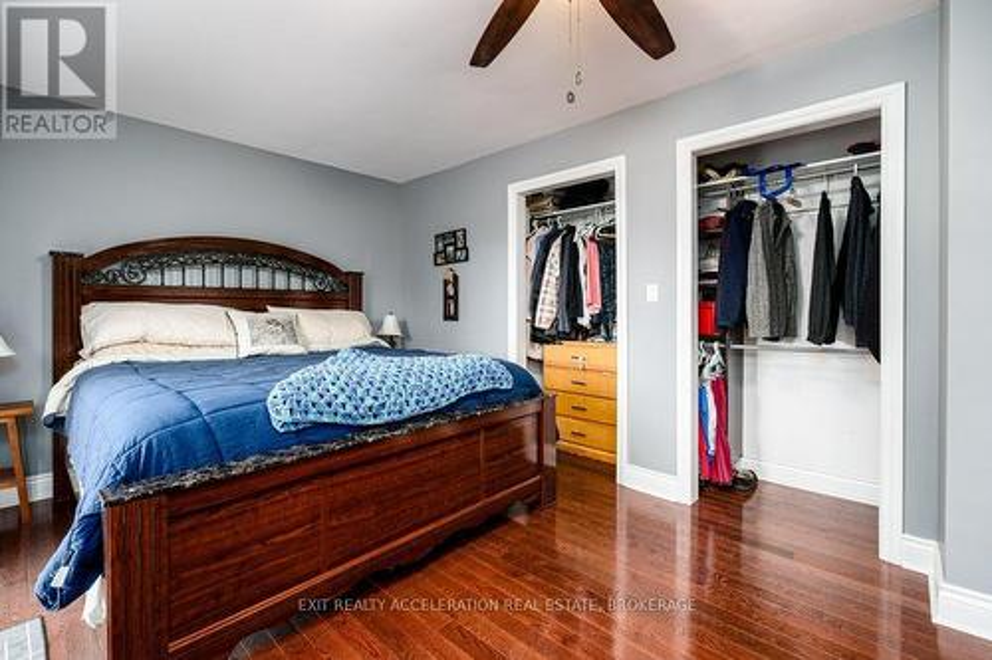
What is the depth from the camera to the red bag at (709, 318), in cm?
311.7
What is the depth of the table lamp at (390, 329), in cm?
428.9
